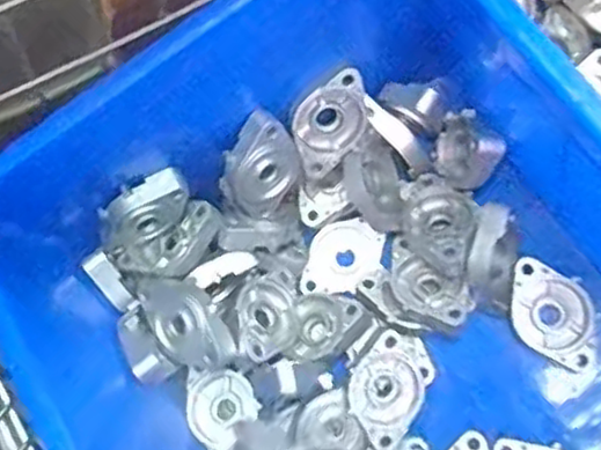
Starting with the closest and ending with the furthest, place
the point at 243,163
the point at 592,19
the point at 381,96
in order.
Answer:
the point at 243,163
the point at 381,96
the point at 592,19

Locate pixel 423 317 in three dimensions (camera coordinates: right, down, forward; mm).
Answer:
(103, 78, 682)

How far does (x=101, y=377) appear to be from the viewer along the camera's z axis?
2.105 ft

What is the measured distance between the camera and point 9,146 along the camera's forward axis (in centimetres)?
55.1

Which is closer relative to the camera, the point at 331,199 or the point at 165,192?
the point at 165,192

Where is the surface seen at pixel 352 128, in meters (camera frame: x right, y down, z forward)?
(0.044, -0.083, 0.678)

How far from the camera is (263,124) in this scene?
629mm

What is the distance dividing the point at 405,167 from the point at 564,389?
230 millimetres

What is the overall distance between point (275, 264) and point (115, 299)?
5.62 inches

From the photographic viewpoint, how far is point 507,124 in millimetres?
677

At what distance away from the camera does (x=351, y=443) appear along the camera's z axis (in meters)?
0.684

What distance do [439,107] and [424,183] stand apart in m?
0.069

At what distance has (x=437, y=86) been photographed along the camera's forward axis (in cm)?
68.3

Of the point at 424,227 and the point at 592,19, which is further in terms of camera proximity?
the point at 592,19

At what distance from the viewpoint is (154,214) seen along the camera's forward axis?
2.180 feet

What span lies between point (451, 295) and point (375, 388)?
0.332ft

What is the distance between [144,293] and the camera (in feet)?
2.235

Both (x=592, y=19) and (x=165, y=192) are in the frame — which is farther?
(x=592, y=19)

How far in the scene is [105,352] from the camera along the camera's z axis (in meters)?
0.655

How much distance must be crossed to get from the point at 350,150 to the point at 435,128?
0.279ft

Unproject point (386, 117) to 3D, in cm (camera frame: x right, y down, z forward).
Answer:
(7.5, -9.5, 69.8)

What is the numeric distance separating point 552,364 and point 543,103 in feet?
0.714

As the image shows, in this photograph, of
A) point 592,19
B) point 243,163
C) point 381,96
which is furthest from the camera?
point 592,19
